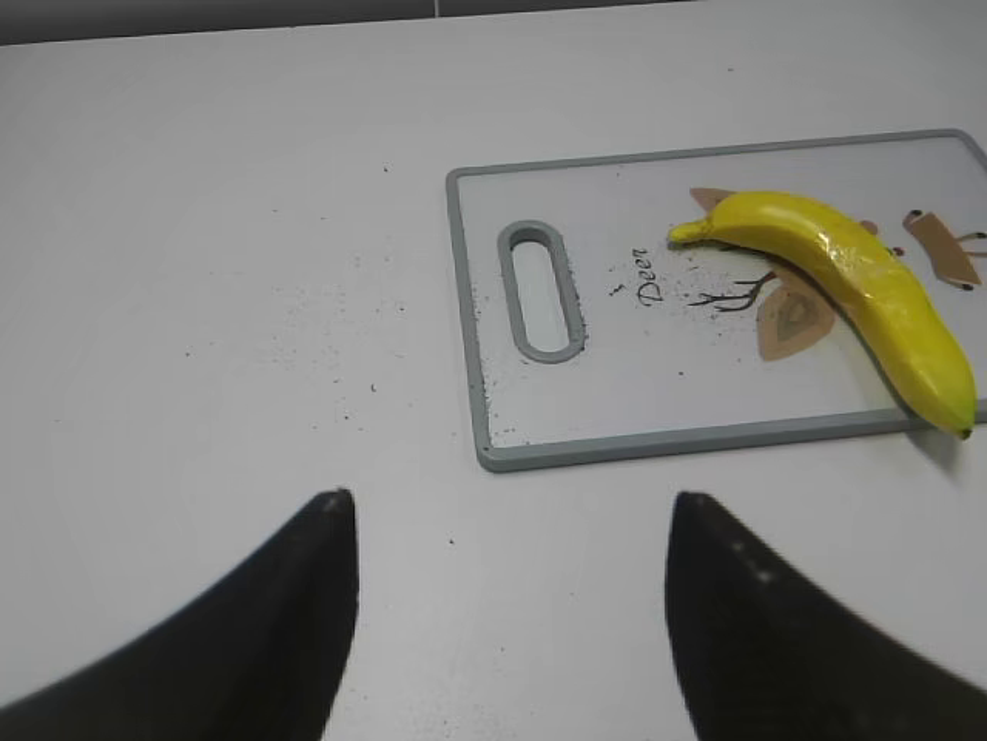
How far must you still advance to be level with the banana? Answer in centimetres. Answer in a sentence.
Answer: The fingertips would come level with the banana after a forward move of 27.8cm.
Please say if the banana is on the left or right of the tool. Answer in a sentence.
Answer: From the hand's current position, the banana is to the right.
